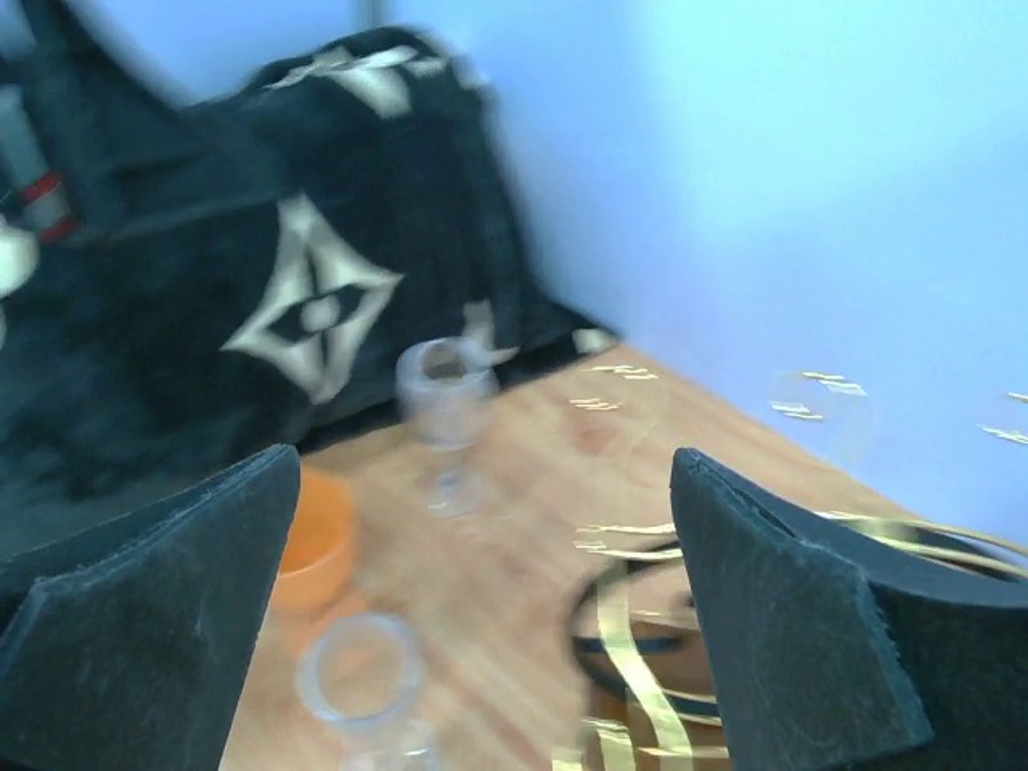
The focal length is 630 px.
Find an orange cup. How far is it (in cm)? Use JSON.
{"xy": [323, 562], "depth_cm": 39.4}
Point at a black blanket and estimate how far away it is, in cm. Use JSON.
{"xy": [227, 293], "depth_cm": 47.5}
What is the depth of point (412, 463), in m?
0.643
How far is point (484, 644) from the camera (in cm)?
52.3
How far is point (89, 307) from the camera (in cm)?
43.3
